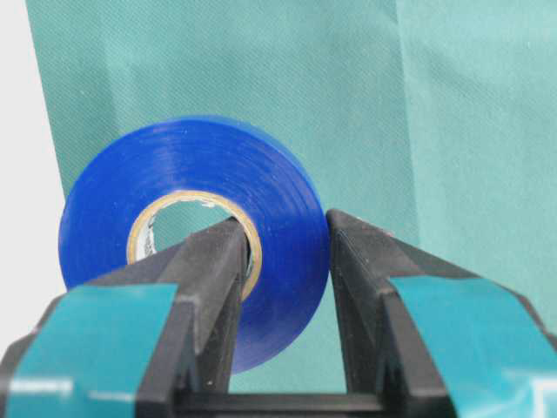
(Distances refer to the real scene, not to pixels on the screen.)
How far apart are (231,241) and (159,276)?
0.094 feet

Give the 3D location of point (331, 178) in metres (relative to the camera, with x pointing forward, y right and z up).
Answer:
(0.229, 0.025, 0.011)

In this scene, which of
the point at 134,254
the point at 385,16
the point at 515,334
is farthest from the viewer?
the point at 385,16

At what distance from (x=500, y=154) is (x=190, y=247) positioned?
15.8 centimetres

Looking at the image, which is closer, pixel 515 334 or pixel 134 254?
pixel 515 334

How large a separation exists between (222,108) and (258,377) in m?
0.116

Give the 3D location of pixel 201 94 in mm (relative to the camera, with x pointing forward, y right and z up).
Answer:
(226, -28, 45)

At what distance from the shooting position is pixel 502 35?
22.1 cm

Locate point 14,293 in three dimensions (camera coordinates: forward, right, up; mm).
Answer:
(236, -109, -38)

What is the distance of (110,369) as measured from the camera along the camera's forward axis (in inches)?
2.66

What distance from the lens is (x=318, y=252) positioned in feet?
0.453

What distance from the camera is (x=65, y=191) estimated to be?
231 mm

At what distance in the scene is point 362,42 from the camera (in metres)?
0.223

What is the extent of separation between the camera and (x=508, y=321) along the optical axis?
0.072 metres

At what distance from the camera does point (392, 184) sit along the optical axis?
22.9 cm

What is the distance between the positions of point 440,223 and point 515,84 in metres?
0.063

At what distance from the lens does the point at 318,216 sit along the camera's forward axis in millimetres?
136

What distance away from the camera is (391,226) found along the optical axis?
0.231 metres

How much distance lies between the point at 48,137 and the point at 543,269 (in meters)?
0.214

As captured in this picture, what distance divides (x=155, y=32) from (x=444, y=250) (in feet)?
0.488

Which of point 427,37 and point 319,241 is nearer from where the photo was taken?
point 319,241

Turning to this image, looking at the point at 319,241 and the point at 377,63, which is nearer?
the point at 319,241

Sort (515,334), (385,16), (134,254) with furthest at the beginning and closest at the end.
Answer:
1. (385,16)
2. (134,254)
3. (515,334)
